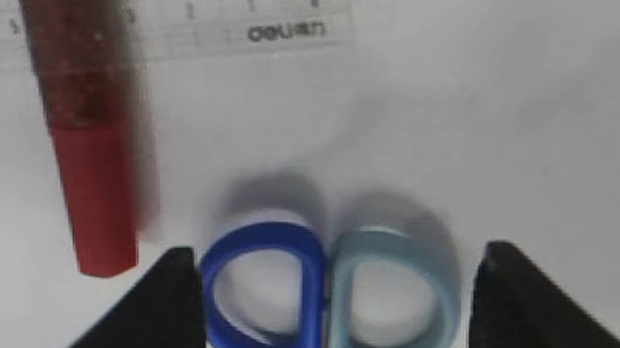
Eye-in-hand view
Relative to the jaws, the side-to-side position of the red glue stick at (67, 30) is 4.3 centimetres to the left.
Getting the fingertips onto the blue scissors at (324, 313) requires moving 0.1 centimetres to the left, 2.8 centimetres down and 2.3 centimetres forward.
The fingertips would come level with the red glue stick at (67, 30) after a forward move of 2.0 centimetres.
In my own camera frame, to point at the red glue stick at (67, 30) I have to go up.
